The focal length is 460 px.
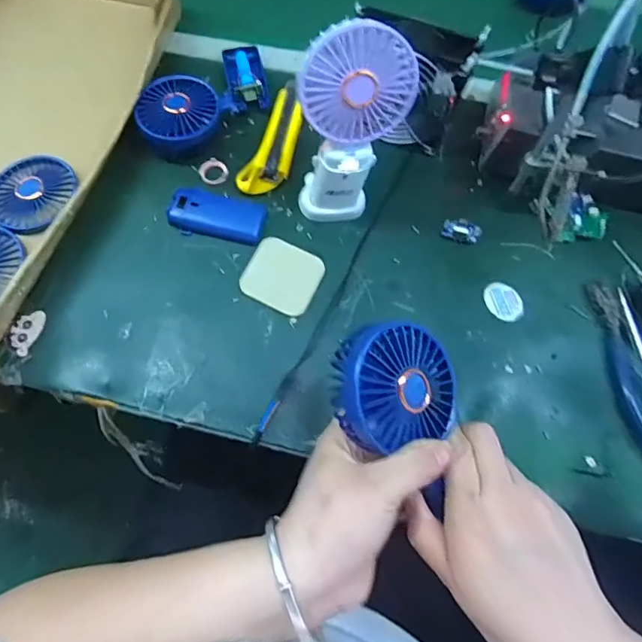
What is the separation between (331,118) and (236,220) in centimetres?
14.2

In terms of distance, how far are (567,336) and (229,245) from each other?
30.9 centimetres

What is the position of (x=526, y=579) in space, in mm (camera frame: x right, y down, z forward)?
(107, 135, 309)

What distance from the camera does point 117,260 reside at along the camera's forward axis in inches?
16.34

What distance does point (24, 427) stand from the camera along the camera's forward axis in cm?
100.2

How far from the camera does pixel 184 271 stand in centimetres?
42.4

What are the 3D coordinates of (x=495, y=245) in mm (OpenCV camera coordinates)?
(163, -80, 476)

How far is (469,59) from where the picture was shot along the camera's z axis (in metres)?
0.385

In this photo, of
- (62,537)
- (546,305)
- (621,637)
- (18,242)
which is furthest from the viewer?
(62,537)

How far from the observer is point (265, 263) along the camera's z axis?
0.429 meters

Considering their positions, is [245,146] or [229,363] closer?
[229,363]

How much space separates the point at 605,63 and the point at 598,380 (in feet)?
0.828

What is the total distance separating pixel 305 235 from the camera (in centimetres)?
44.9

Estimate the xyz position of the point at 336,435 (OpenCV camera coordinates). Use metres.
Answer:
(0.005, 0.072, 0.340)

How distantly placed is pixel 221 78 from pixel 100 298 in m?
0.289

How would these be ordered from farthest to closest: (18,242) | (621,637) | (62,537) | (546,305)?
(62,537) → (546,305) → (18,242) → (621,637)

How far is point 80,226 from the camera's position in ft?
1.361

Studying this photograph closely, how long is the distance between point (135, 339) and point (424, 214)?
30.4cm

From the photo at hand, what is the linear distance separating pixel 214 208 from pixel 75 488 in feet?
2.796

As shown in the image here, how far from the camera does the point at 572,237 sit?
1.568 feet

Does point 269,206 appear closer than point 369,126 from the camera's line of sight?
No

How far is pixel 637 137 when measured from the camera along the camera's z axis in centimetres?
43.2
